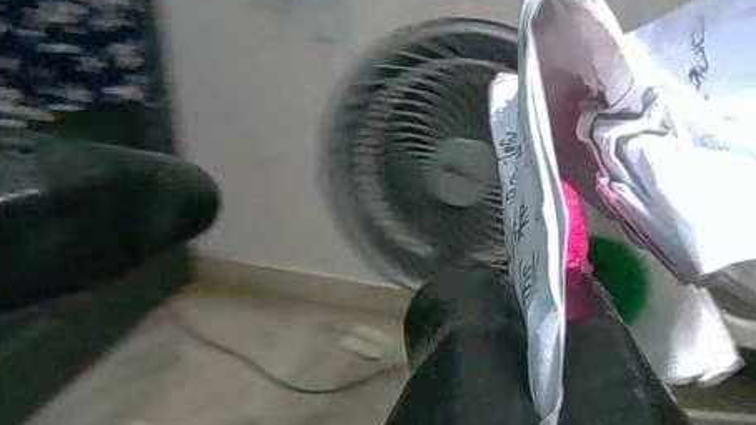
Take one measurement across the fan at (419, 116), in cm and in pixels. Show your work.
Real size: about 24.2 cm
Edge pixels: (409, 287), (426, 24)
Size in pixels = sqrt((426 - 409)^2 + (287 - 24)^2) = 264 px
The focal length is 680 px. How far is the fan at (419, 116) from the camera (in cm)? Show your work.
Distance from the camera = focal length * real size / size in pixels = 680 * 24.2 / 264 = 62.3 cm
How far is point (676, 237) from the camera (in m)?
0.093
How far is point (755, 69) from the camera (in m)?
0.112
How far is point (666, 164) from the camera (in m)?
0.099
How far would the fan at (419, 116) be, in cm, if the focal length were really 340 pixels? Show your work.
Distance from the camera = focal length * real size / size in pixels = 340 * 24.2 / 264 = 31.2 cm
